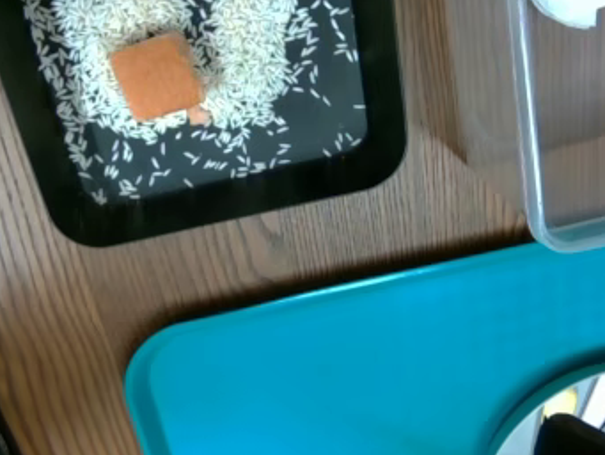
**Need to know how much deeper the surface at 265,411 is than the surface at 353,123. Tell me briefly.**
Close to 2.4 in.

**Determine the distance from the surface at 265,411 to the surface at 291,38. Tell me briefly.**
I'd say 9.5 in.

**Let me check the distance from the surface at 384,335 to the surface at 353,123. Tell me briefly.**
That's roughly 5.6 in.

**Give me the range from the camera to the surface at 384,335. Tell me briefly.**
I'd estimate 15.1 in.

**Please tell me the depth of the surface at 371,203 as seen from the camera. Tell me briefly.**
Depth: 13.9 in.

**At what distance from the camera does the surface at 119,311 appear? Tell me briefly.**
That's 13.8 in.

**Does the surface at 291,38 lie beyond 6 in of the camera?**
yes

